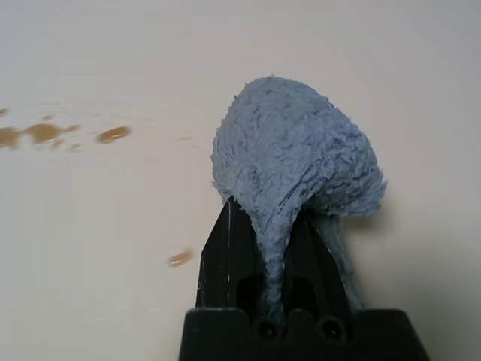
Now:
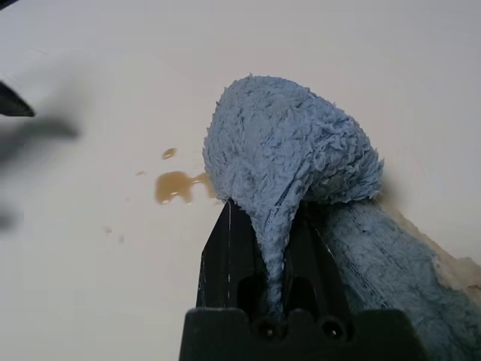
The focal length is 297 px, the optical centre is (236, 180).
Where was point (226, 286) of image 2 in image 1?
on the gripper
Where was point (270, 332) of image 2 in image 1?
on the gripper
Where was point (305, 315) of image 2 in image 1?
on the gripper
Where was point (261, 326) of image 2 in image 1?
on the gripper
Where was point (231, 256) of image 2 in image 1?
on the gripper
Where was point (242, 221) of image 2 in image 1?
on the gripper
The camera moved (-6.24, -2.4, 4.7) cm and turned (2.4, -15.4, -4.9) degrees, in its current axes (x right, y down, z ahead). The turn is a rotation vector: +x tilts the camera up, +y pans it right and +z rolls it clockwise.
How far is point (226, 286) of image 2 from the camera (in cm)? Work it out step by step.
Same point in image 1: it moves with the camera, so can't triangulate
Depth by eye ≈ 7.4 cm
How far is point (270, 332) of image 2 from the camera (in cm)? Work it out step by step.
Same point in image 1: it moves with the camera, so can't triangulate
Depth by eye ≈ 6.3 cm
